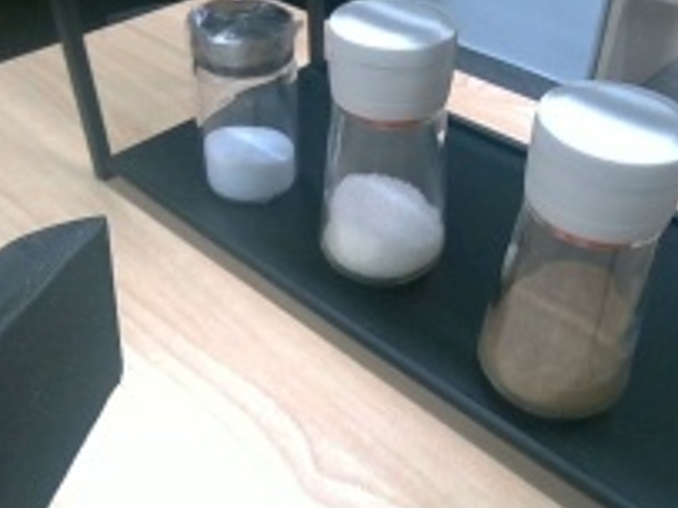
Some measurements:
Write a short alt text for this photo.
Three glass seasoning jars stand in a row on a dark rack on a light wood surface.
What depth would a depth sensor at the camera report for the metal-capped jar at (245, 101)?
410 millimetres
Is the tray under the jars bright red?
No, it's dark, nearly black.
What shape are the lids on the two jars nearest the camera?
They are short, round cylinders with flat tops.
